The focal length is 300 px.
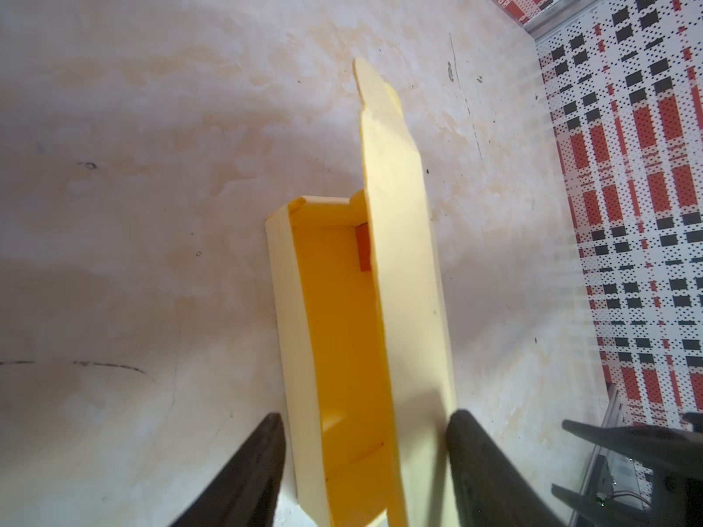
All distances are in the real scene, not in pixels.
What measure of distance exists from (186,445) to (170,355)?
38 mm

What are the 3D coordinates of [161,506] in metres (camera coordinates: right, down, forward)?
(-0.079, 0.094, 0.129)

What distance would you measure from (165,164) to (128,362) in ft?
0.277

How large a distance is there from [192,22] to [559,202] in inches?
23.83

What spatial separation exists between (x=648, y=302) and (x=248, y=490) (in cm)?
78.7

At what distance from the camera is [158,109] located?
0.483 feet

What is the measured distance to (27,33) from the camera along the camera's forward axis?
0.123 metres

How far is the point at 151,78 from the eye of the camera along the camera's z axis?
0.482 ft

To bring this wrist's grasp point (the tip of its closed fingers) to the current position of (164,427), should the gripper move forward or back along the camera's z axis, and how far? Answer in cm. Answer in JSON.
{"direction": "forward", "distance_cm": 3.9}

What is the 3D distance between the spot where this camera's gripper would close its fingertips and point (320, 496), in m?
0.079

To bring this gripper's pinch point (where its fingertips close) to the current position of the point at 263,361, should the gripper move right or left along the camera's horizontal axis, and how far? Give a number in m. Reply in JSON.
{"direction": "left", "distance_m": 0.051}

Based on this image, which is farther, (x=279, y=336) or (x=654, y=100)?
(x=654, y=100)

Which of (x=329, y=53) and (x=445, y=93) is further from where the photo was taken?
(x=445, y=93)

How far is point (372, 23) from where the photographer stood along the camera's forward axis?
256 millimetres

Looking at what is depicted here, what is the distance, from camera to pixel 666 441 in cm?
13.0

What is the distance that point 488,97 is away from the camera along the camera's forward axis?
15.37 inches

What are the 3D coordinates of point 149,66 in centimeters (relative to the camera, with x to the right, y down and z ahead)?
(-9.6, -8.8, 14.7)

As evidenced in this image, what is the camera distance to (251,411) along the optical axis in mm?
155

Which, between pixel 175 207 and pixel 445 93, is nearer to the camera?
pixel 175 207

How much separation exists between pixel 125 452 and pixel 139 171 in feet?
0.364

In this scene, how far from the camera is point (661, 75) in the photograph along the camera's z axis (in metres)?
0.491

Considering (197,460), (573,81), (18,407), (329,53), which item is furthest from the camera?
(573,81)

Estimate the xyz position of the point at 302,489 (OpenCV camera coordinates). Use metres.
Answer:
(-0.025, 0.111, 0.160)

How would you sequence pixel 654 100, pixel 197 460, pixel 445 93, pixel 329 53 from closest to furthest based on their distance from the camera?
pixel 197 460 → pixel 329 53 → pixel 445 93 → pixel 654 100

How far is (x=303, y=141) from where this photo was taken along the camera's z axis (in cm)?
19.6

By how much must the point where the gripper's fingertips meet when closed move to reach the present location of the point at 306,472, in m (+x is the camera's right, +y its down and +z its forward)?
(-0.027, 0.051, 0.061)

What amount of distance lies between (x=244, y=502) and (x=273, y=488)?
2.3cm
